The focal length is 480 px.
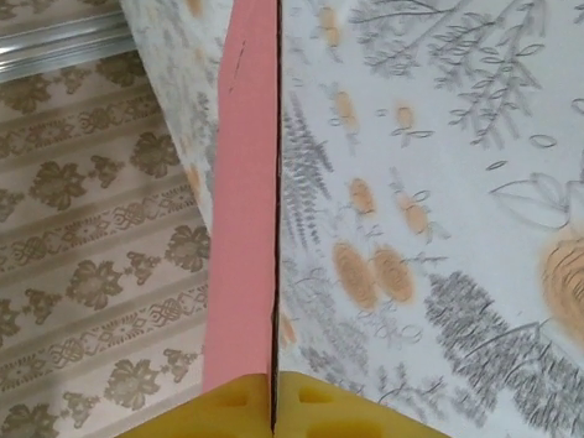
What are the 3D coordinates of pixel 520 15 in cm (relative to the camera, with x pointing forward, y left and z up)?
(12.7, -5.9, 5.3)

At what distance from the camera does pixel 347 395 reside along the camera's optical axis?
0.080 m

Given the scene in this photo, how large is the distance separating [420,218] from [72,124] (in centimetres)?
58.5

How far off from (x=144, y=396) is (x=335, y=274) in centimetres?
45.3

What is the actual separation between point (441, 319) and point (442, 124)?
8.7 cm

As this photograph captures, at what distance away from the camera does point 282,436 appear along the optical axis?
2.68 inches

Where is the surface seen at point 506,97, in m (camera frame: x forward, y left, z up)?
(0.139, -0.061, 0.035)

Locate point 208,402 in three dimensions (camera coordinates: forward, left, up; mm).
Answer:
(78, 14, -30)

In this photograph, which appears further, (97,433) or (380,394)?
(97,433)

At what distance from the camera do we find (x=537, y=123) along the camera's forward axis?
134mm

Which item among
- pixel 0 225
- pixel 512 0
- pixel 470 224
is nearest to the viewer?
pixel 512 0

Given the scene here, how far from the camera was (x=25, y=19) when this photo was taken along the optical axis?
584 mm

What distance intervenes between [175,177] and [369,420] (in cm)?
64.1

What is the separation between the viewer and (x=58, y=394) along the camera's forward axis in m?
0.598

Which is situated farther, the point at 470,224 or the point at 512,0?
the point at 470,224

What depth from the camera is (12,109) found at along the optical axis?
2.042 feet

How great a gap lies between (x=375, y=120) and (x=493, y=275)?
76 mm

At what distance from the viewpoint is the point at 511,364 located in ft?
0.587

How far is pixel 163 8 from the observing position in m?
0.430

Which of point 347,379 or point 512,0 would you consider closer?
point 512,0

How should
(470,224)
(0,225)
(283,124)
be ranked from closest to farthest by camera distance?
1. (470,224)
2. (283,124)
3. (0,225)

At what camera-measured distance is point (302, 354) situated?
0.417 m

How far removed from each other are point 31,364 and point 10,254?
143mm
